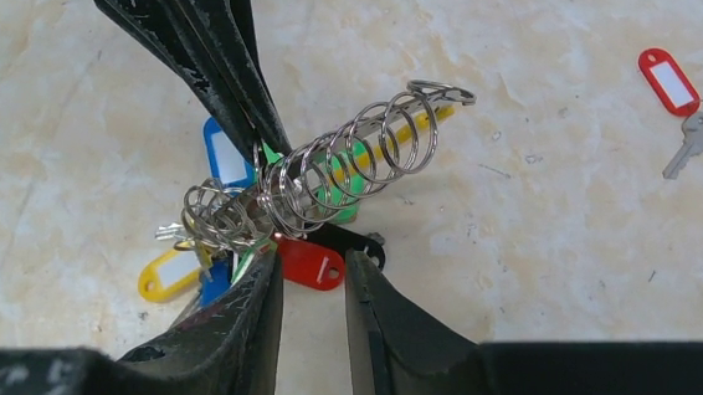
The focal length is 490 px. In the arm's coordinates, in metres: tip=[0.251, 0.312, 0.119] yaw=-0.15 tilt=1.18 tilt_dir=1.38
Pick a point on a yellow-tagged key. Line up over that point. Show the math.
Yellow-tagged key: at (173, 272)
Going straight down, the gripper lands at: (298, 297)
Gap right in the image ≈ -0.062 m
Gap up in the image ≈ 0.012 m
Image right, in the arm's axes = (cos(yaw), sin(yaw)) = (cos(-0.15), sin(-0.15)) = (0.989, -0.149)
Image up, in the arm's axes = (-sin(yaw), cos(yaw)) = (0.149, 0.989)
Move = gap right × image right + gap up × image up = -0.062 × (0.989, -0.149) + 0.012 × (0.149, 0.989) = (-0.060, 0.021) m
Goal = tip + move = (0.251, 0.312) + (-0.060, 0.021) = (0.191, 0.333) m
Length of the move = √((-0.060)² + 0.021²) = 0.064 m
Lined up to begin with (within 0.02 m)? 0.064 ≥ 0.02, so no
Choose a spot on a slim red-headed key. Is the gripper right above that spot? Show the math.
Slim red-headed key: at (670, 83)
Going straight down, the gripper lands at: (298, 297)
Gap right in the image ≈ 0.229 m
Gap up in the image ≈ 0.132 m
Image right, in the arm's axes = (cos(yaw), sin(yaw)) = (cos(-0.15), sin(-0.15)) = (0.989, -0.149)
Image up, in the arm's axes = (-sin(yaw), cos(yaw)) = (0.149, 0.989)
Move = gap right × image right + gap up × image up = 0.229 × (0.989, -0.149) + 0.132 × (0.149, 0.989) = (0.246, 0.096) m
Goal = tip + move = (0.251, 0.312) + (0.246, 0.096) = (0.497, 0.408) m
Length of the move = √(0.246² + 0.096²) = 0.264 m
Lined up (within 0.02 m)? 0.264 ≥ 0.02, so no
